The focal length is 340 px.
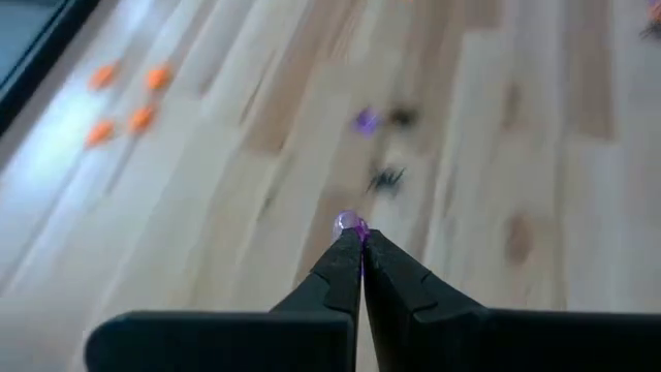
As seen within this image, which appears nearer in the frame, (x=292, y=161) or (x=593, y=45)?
(x=292, y=161)

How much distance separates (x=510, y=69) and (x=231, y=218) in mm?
281

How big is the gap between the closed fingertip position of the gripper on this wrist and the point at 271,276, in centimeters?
15.8

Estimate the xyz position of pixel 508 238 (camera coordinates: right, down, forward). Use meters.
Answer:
(0.131, 0.037, 0.247)

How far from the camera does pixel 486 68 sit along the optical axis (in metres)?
0.307

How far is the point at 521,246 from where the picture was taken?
0.244 m

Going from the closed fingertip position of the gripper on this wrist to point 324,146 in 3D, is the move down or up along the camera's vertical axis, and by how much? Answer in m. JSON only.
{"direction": "up", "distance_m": 0.056}

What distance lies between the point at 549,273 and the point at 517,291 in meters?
0.028

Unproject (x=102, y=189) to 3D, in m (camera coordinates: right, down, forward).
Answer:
(-0.201, 0.001, 0.290)

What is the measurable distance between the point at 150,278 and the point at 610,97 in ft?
1.343

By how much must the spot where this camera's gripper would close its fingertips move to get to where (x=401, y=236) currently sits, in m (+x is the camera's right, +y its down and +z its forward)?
(0.042, 0.017, 0.145)

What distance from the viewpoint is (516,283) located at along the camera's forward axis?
0.771 ft

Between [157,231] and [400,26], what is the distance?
297 millimetres

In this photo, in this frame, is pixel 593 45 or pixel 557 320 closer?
pixel 557 320

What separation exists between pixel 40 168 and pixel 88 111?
0.223ft

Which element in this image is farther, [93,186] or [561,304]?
[93,186]

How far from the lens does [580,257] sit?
0.238 metres

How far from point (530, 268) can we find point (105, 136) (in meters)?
0.377

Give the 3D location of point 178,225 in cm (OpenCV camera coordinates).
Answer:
(-12.6, 3.0, 27.2)

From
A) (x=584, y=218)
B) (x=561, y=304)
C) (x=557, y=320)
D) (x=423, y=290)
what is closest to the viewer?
(x=557, y=320)

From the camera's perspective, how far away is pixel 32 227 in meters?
0.281

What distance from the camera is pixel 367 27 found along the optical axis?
33.8 cm

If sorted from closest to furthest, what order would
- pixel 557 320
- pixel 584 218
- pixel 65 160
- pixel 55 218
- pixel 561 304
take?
1. pixel 557 320
2. pixel 561 304
3. pixel 584 218
4. pixel 55 218
5. pixel 65 160

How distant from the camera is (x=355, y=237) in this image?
0.097 meters

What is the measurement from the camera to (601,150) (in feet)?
0.879

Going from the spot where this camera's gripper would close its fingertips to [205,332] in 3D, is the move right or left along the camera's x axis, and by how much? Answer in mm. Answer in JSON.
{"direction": "left", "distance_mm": 24}

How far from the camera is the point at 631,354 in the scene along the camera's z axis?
3.7 centimetres
